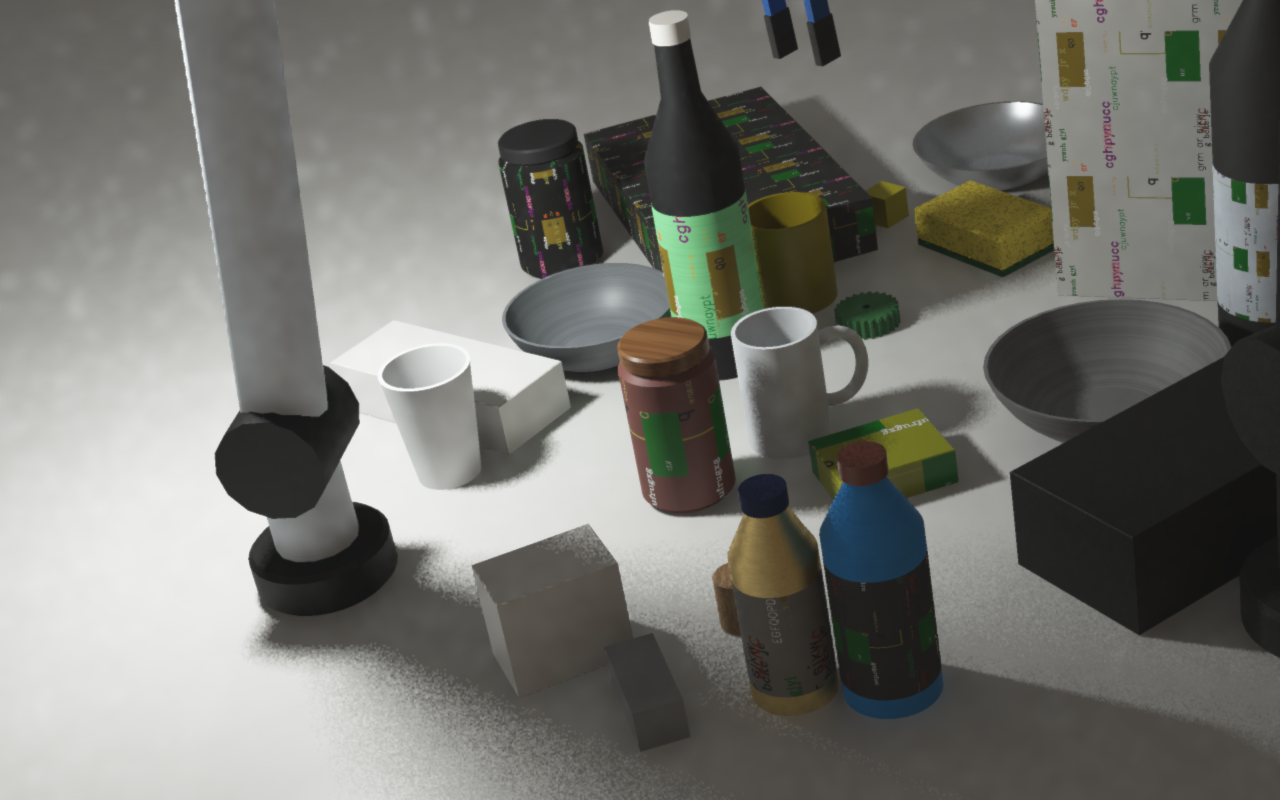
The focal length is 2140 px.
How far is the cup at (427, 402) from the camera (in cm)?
167.9
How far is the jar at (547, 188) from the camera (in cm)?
194.2
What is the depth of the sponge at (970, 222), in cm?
187.8
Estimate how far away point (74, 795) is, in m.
1.42
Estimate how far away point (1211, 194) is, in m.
1.68
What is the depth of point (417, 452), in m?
1.66
